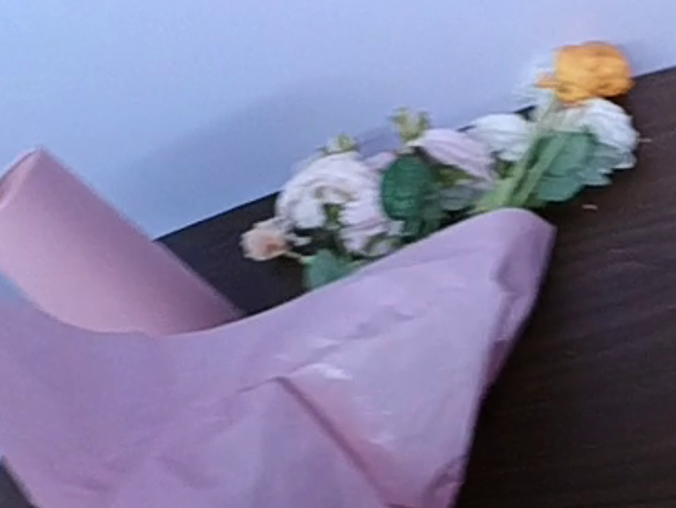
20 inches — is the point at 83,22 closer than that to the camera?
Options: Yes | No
No
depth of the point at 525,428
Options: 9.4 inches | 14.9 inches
14.9 inches
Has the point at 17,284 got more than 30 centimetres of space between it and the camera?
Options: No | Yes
Yes
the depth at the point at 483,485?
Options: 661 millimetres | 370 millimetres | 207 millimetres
370 millimetres
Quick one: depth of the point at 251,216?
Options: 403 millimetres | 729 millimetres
729 millimetres
